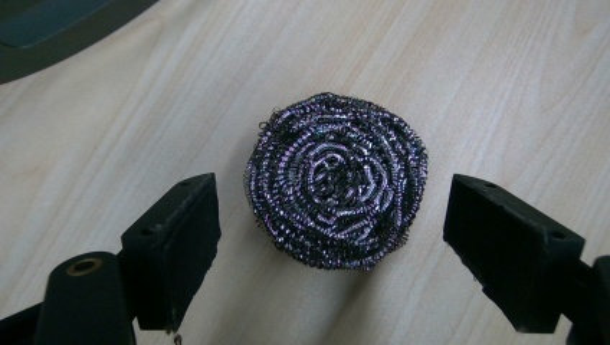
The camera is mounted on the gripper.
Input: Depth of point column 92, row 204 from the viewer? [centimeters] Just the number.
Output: 12.5
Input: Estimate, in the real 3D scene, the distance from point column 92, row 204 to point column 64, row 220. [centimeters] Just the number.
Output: 1.2
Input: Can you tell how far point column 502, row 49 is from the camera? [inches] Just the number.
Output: 5.7
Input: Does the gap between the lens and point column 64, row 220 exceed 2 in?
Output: Yes
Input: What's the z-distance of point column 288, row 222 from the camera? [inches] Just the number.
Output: 3.7
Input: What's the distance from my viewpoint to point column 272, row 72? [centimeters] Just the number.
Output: 13.7
